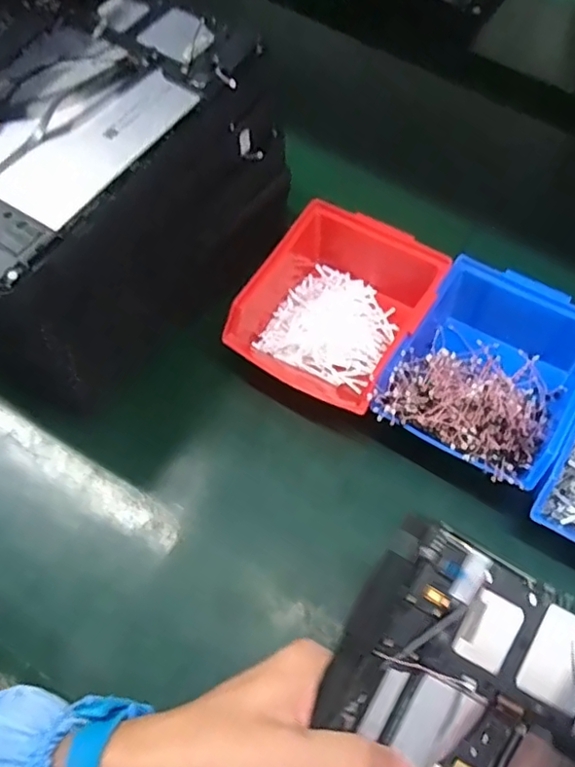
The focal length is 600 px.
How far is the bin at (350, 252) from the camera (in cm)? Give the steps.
Edge pixels: (383, 222), (284, 384)
Actual size ≈ 14.4 cm
Size in the image = √((383 - 284)² + (384 - 222)²) = 190 px
Distance = focal length × actual size / size in the image = 600 × 14.4 / 190 = 45.5 cm
